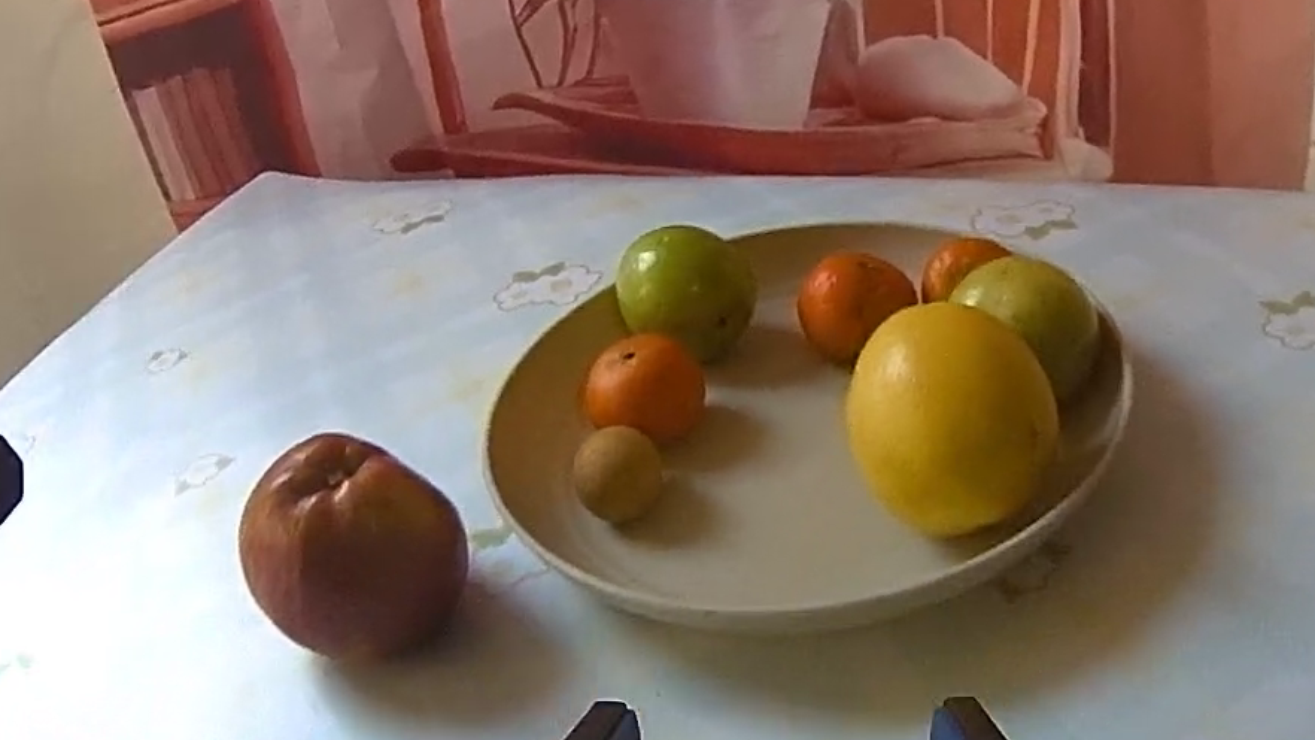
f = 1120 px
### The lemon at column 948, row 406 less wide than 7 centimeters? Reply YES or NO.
YES

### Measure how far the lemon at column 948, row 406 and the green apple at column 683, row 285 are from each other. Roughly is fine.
13 centimeters

